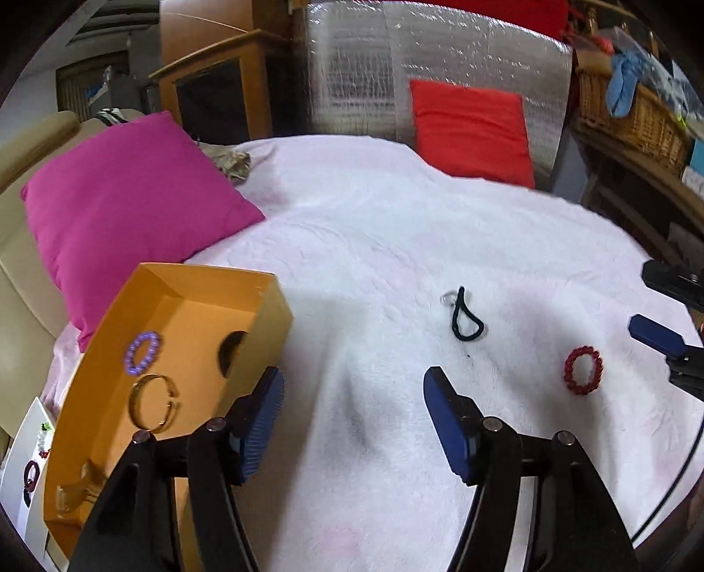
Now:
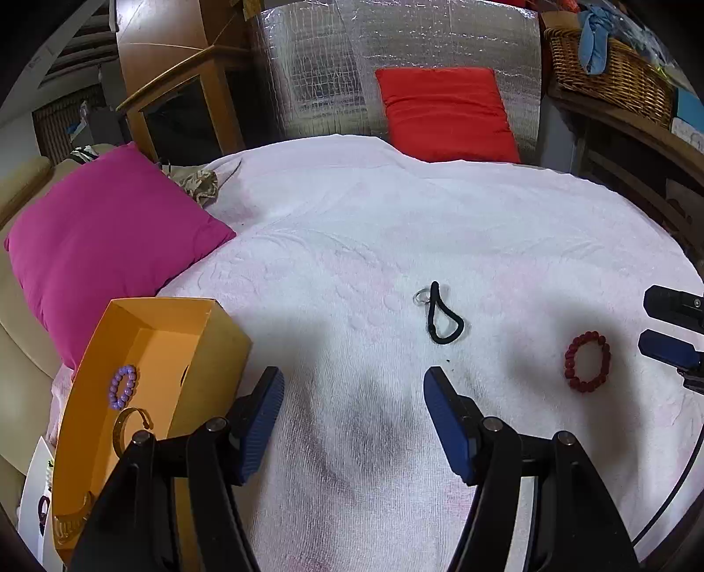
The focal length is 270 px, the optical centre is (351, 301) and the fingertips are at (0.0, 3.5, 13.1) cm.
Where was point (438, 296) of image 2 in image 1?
[462, 299]
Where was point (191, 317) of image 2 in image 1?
[238, 288]
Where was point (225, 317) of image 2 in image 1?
[278, 292]
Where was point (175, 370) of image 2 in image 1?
[210, 339]
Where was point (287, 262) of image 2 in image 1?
[324, 251]
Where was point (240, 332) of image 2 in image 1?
[287, 308]
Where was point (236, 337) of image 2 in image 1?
[284, 312]
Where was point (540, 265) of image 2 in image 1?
[549, 285]
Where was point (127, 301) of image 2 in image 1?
[159, 266]
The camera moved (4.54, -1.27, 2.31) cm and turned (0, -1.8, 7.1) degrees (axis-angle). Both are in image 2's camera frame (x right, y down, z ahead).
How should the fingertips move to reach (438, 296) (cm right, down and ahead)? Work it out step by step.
Same point in image 1: (462, 299)
Lens distortion: too large to triangulate
Depth by eye ≈ 24.9 cm
Right of the camera ≈ 8.3 cm
Down from the camera ≈ -0.6 cm
Offset = (right, down, depth) − fingertips = (8.3, -0.6, 24.9) − (0.0, 3.5, 13.1) = (8.3, -4.1, 11.8) cm
If I closed now, would that point be between the fingertips? no
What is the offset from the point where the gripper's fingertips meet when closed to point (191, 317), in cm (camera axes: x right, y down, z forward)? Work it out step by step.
Same point in image 1: (238, 288)
Lens distortion: too large to triangulate
Depth by eye ≈ 21.6 cm
Right of the camera ≈ -14.7 cm
Down from the camera ≈ 1.4 cm
Offset = (right, down, depth) − fingertips = (-14.7, 1.4, 21.6) − (0.0, 3.5, 13.1) = (-14.7, -2.1, 8.5) cm
If I closed now, would that point be between the fingertips? no
